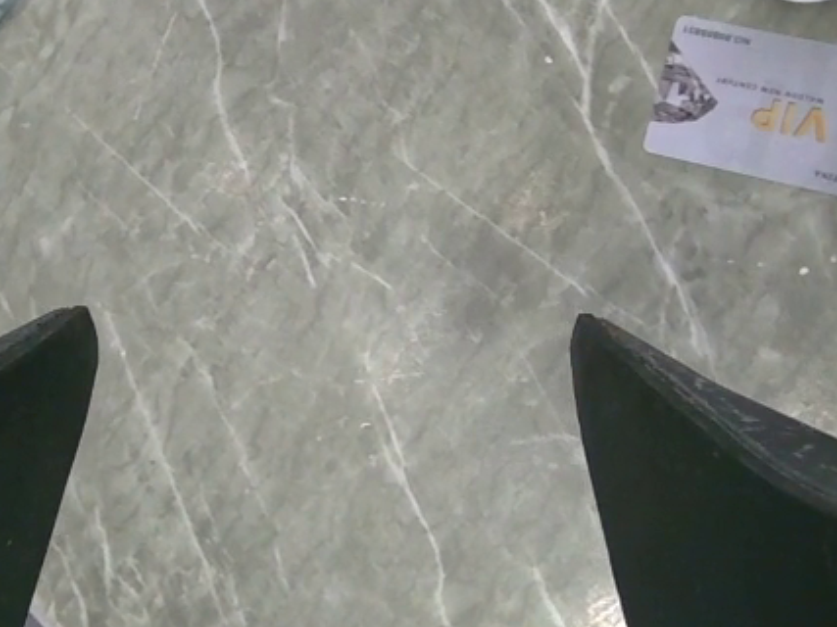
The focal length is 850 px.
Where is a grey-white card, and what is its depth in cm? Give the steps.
Position in the image: (779, 106)
Opposite edges: (764, 177), (795, 38)
Apparent size = √((795 - 764)² + (177 - 38)²) = 142 px
Actual size ≈ 5.3 cm
Distance = focal length × actual size / apparent size = 850 × 5.3 / 142 = 31.7 cm
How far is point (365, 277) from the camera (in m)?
0.361
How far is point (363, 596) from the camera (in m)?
0.366
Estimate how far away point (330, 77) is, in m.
0.363
